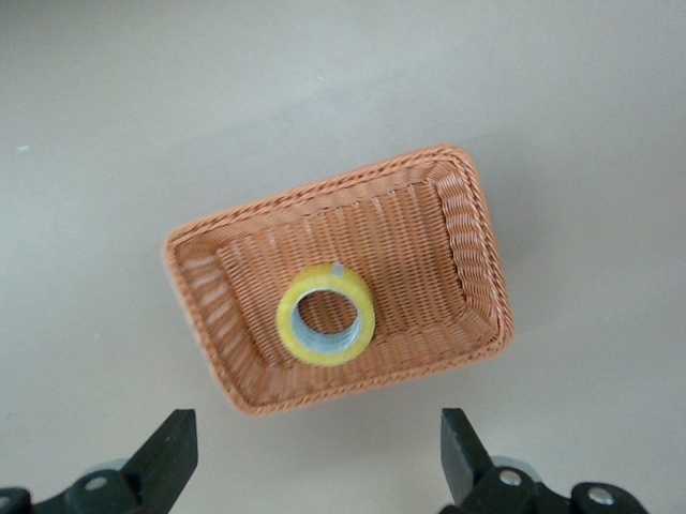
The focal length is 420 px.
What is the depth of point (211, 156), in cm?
48.4
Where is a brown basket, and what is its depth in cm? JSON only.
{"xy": [403, 220], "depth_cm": 49.2}
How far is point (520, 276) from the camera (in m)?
0.51
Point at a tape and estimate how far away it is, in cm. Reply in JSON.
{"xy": [317, 348], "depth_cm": 49.3}
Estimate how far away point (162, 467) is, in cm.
12.3
